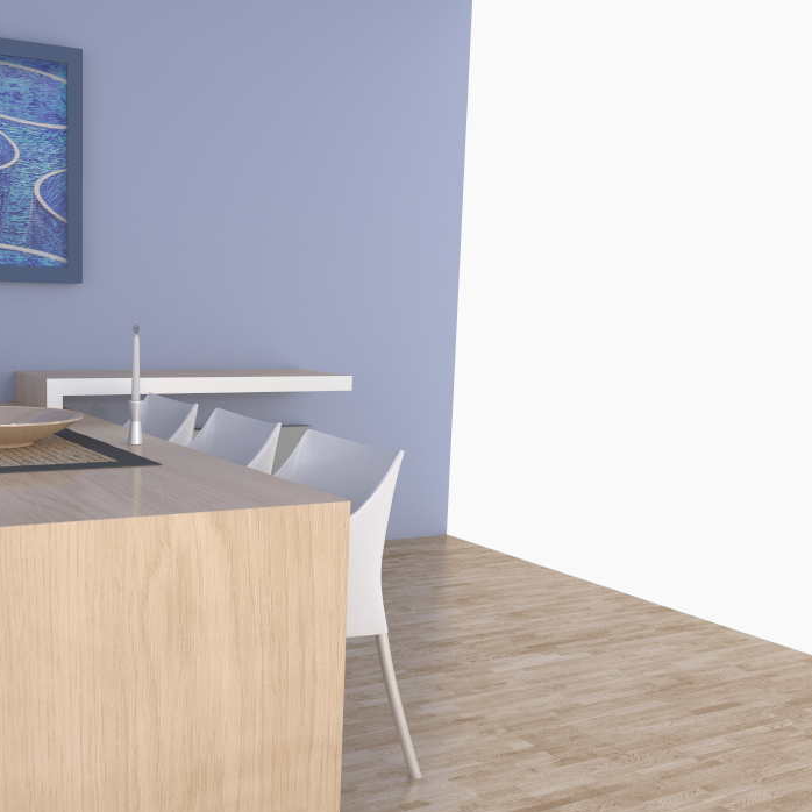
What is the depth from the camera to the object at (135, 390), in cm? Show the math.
Edge pixels: (133, 325), (137, 444)
Actual size parallel to the image plane ≈ 33.7 cm
Size in the image = √((137 − 133)² + (444 − 325)²) = 119 px
Focal length ≈ 1030 px
Distance = focal length × actual size ÷ size in the image = 1030 × 33.7 ÷ 119 = 291.7 cm
